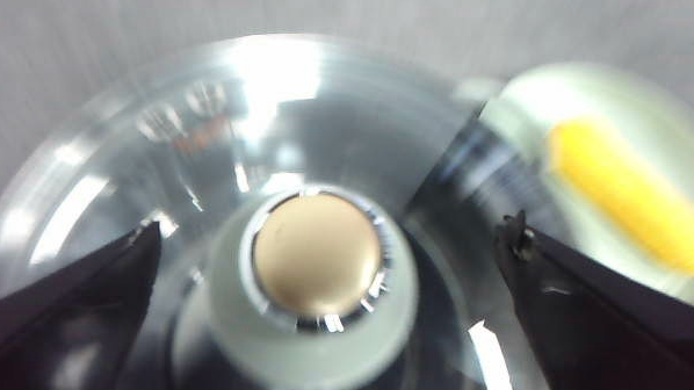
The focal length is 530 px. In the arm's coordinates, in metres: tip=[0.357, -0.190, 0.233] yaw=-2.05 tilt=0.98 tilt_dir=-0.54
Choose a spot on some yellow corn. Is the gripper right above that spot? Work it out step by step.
Yellow corn: at (590, 154)
Where the gripper would land: (325, 267)
Gap right in the image ≈ 0.196 m
Gap up in the image ≈ 0.143 m
Image right, in the arm's axes = (cos(yaw), sin(yaw)) = (cos(-2.05), sin(-2.05)) = (-0.461, -0.887)
Image up, in the arm's axes = (-sin(yaw), cos(yaw)) = (0.887, -0.461)
Move = gap right × image right + gap up × image up = 0.196 × (-0.461, -0.887) + 0.143 × (0.887, -0.461) = (0.036, -0.240) m
New position = tip + move = (0.357, -0.190) + (0.036, -0.240) = (0.393, -0.430) m
Length of the move = √(0.036² + (-0.240)²) = 0.243 m
Lined up (within 0.02 m)? 0.243 ≥ 0.02, so no
